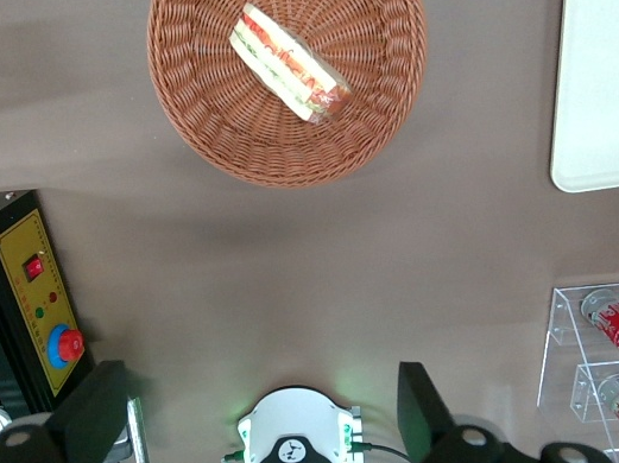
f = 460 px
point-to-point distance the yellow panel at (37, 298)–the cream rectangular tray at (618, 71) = 759 mm
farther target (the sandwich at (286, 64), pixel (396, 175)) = pixel (396, 175)
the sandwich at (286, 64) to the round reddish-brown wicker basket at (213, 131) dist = 138 mm
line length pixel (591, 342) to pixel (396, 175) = 404 mm
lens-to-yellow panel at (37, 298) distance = 570 mm
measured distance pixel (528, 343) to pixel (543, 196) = 242 mm
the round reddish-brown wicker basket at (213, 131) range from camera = 535 mm
